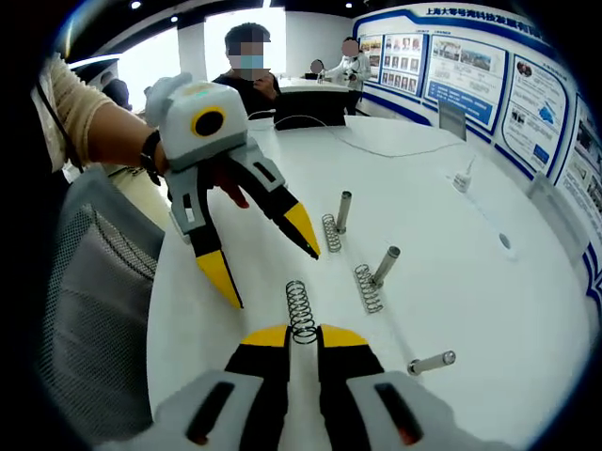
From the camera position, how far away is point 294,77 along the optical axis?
302.6 cm

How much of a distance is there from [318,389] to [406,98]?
332.6cm

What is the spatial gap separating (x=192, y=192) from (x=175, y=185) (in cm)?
1.8

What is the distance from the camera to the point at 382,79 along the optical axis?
99.18 inches

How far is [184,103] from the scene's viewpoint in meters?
0.095

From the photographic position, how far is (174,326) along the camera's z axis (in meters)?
0.159

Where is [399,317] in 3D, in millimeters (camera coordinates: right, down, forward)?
(97, 87, 174)

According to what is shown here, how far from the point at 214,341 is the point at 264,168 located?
17.0cm

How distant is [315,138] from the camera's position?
476 mm

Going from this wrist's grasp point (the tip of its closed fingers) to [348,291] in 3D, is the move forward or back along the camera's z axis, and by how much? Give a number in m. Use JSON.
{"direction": "forward", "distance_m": 0.071}

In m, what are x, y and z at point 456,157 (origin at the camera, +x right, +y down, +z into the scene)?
(0.520, -0.257, 0.496)

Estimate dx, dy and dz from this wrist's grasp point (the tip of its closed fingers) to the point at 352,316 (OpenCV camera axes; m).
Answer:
(0.043, 0.020, 0.052)

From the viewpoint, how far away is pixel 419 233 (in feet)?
0.831

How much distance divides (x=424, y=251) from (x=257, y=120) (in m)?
0.662

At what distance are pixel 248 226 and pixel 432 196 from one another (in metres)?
0.329

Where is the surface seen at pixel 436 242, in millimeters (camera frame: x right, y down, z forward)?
(192, 15, 242)

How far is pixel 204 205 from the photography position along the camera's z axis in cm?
15.2

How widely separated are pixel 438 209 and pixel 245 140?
32.4cm

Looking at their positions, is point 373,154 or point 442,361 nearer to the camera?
point 442,361

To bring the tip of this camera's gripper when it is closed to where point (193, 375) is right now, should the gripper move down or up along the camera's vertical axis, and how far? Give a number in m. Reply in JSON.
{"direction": "down", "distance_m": 0.072}

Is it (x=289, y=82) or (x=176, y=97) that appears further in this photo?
(x=289, y=82)

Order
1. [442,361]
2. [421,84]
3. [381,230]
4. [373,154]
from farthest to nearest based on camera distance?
1. [421,84]
2. [373,154]
3. [381,230]
4. [442,361]

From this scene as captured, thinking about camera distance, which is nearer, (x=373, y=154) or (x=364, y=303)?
(x=364, y=303)

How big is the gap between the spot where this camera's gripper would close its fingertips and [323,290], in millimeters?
73

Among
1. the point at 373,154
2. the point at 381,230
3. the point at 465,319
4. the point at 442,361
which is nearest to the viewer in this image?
the point at 442,361

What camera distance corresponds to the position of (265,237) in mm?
245

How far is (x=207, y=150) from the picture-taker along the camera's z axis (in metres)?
0.144
